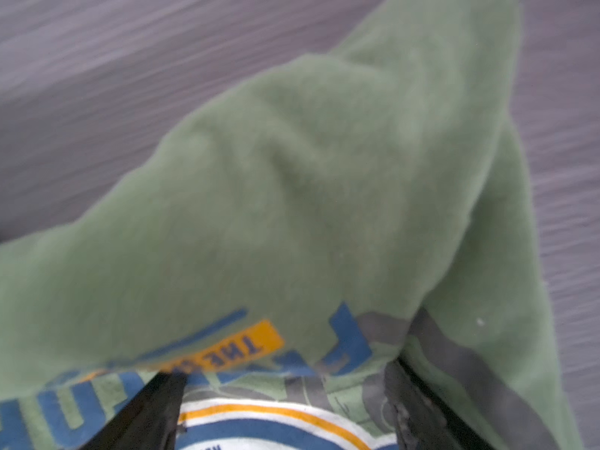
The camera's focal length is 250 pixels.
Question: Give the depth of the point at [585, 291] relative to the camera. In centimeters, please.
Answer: Around 10.5 centimeters

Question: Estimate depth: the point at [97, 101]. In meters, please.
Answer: Around 0.097 meters

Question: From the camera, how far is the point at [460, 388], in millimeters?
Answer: Around 79 millimeters

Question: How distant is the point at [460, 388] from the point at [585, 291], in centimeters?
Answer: Around 7.3 centimeters

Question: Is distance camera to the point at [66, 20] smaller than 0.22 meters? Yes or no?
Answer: Yes

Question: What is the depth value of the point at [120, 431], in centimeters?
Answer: Around 6.1 centimeters

